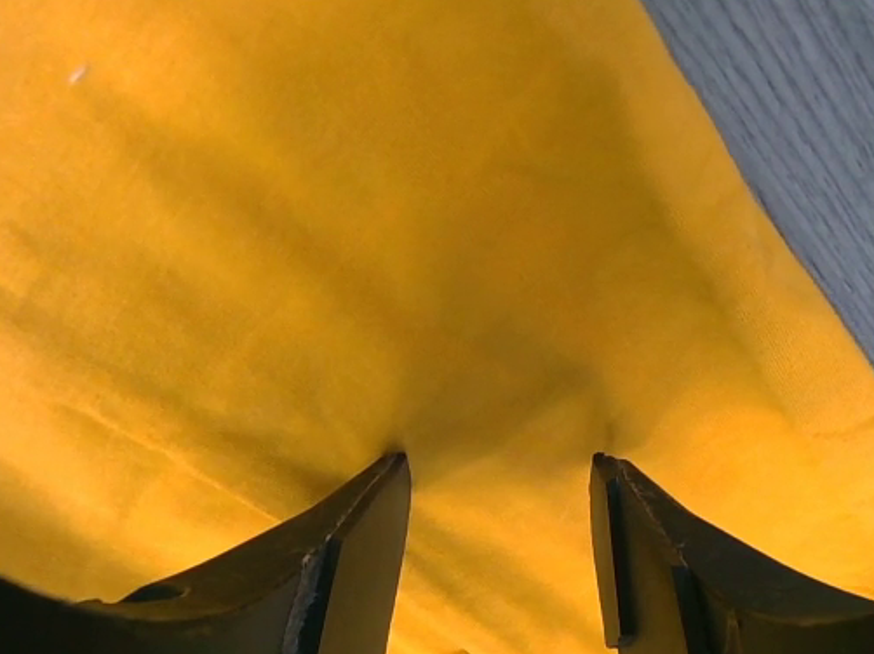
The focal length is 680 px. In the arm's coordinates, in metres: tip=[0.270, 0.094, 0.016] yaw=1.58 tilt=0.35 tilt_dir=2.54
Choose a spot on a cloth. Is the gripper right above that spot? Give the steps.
Cloth: at (288, 226)
Spot straight below the gripper: (492, 457)
Error right in the picture: about -0.035 m
Error up in the picture: about 0.056 m
Picture right, in the arm's axes = (cos(yaw), sin(yaw)) = (cos(1.58), sin(1.58)) = (-0.009, 1.000)
Picture up, in the arm's axes = (-sin(yaw), cos(yaw)) = (-1.000, -0.009)
Move = error right * picture right + error up * picture up = -0.035 * (-0.009, 1.000) + 0.056 * (-1.000, -0.009) = (-0.056, -0.036) m
New position = tip + move = (0.270, 0.094) + (-0.056, -0.036) = (0.214, 0.058) m
Length of the move = sqrt((-0.056)^2 + (-0.036)^2) = 0.067 m
Lined up (within 0.02 m)? 0.067 >= 0.02, so no
